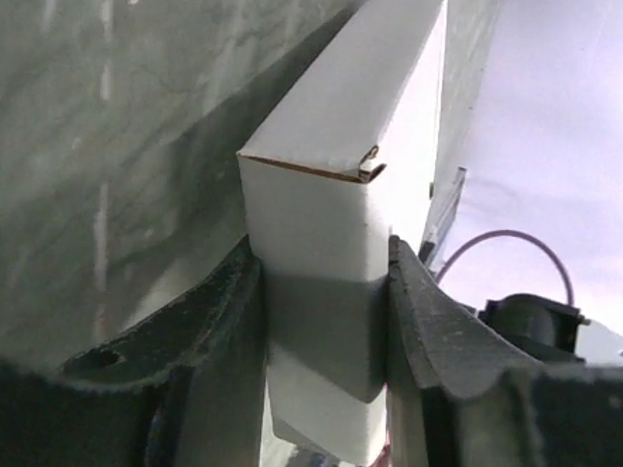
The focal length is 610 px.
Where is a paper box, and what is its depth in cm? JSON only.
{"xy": [335, 160], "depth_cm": 10.9}
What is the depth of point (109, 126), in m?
0.111
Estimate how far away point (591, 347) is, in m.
0.478
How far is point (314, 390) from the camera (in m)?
0.138
